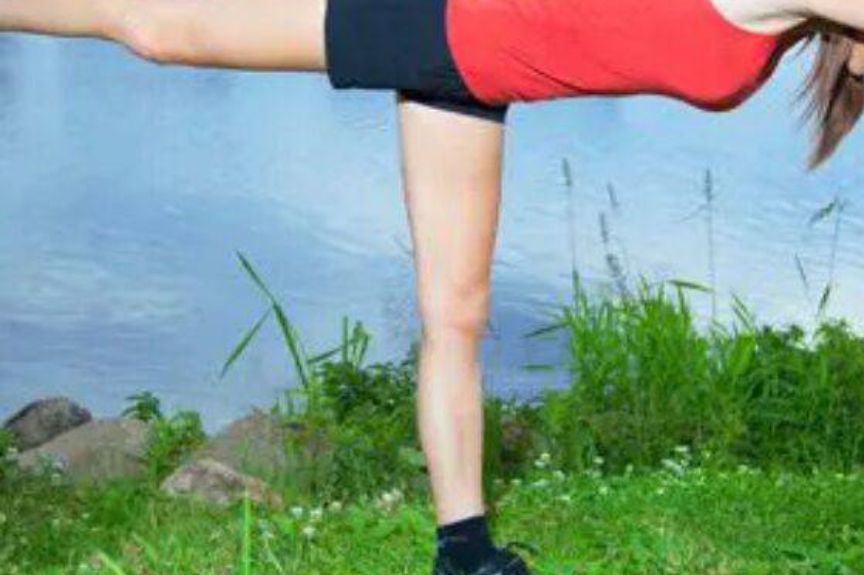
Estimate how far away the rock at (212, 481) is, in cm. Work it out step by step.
Edges: (168, 475), (280, 501)
True size ~ 33.4 cm
Apparent size = sqrt((280 - 168)**2 + (501 - 475)**2) = 115 px
Focal length ~ 2110 px
Depth = focal length * true size / apparent size = 2110 * 33.4 / 115 = 612.8 cm
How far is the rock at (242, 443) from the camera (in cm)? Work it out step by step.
Edges: (193, 454), (292, 454)
True size ~ 30.4 cm
Apparent size = 292 - 193 = 99 px
Depth = focal length * true size / apparent size = 2110 * 30.4 / 99 = 647.9 cm
